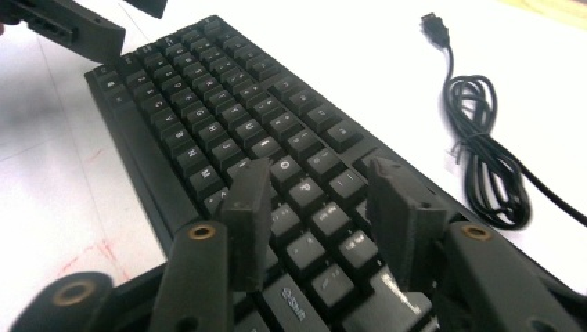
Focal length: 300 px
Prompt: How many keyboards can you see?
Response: Just one.

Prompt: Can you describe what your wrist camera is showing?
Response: A black keyboard lies at an angle on a white surface, with dark gripper fingers reaching over it from the bottom of the view. To the right is a bundled black cable with a plug at its end. There are some faint red marks on the surface at the lower left.

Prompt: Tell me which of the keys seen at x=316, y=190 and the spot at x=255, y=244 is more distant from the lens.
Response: It's the keys seen at x=316, y=190.

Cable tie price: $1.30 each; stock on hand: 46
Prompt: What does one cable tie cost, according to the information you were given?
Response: $1.30

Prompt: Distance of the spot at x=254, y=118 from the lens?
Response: Somewhere near 19.6 centimetres.

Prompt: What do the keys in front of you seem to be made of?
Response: They seem to be made of black plastic.

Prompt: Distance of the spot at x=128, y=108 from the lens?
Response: 21.0 centimetres.

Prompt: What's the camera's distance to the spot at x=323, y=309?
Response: Its depth is about 12.2 centimetres.

